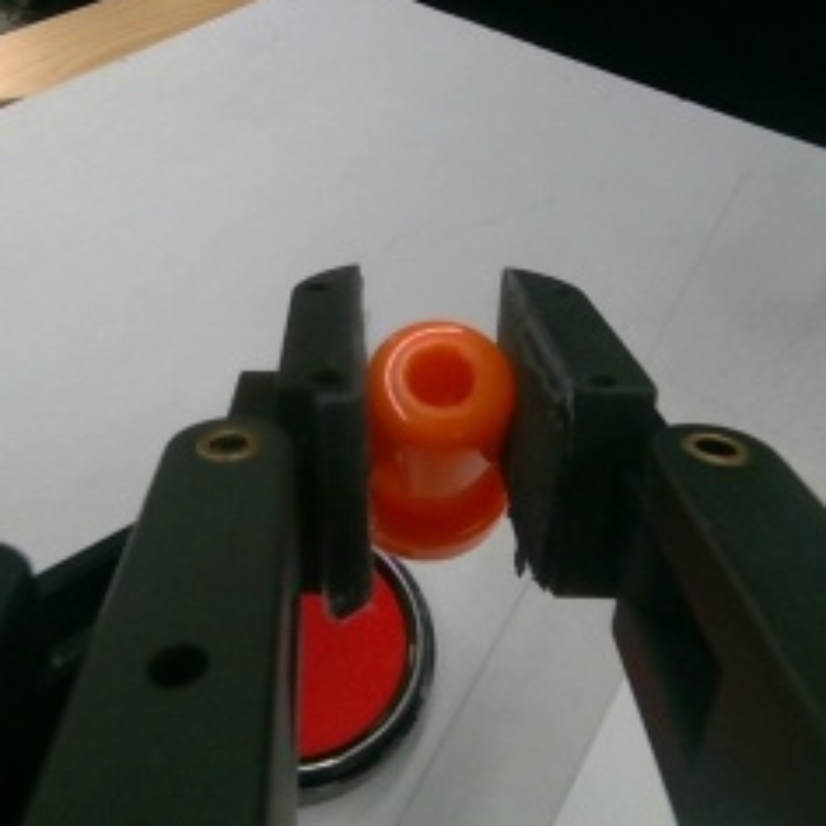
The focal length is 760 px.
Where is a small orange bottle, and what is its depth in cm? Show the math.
Pixel: (442, 397)
Edge pixels: (441, 323), (441, 558)
Span in pixels = 558 - 323 = 235 px
Physical span ≈ 3.1 cm
Depth = focal length * physical span / span in pixels = 760 * 3.1 / 235 = 10.0 cm
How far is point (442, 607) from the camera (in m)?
0.20
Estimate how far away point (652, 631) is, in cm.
7.4
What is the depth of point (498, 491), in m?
0.10
